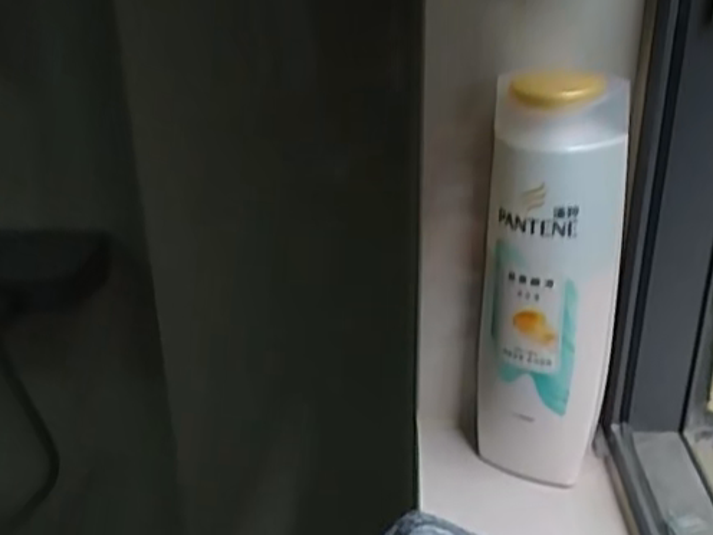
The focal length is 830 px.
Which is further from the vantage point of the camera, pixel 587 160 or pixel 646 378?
pixel 646 378

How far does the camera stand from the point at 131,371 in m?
1.110

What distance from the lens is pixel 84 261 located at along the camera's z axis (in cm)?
106.0

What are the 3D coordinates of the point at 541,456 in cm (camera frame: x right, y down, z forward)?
(10.0, 10.3, 45.1)

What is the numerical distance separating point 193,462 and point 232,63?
701mm

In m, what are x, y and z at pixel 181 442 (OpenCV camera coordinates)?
(-0.249, 0.248, 1.169)

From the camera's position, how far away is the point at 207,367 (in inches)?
42.78

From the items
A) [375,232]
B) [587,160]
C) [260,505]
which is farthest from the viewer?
[260,505]

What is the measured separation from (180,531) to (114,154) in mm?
601

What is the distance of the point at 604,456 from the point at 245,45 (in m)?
0.372

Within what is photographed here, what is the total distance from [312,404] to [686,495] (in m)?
0.659

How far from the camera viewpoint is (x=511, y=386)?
1.443 feet

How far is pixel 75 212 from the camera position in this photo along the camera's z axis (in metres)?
1.056

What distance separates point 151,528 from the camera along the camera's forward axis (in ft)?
4.051

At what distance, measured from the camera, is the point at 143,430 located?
1.165m

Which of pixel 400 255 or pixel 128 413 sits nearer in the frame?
pixel 400 255

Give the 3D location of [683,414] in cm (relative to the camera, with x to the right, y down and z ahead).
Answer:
(19.4, 8.8, 49.5)

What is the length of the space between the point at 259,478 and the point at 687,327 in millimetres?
810

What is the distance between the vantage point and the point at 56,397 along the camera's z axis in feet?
3.723

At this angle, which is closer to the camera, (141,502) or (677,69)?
(677,69)

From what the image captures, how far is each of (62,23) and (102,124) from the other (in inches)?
4.64

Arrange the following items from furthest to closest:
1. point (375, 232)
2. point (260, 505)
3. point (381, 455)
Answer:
point (260, 505)
point (381, 455)
point (375, 232)

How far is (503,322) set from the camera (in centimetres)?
43.2
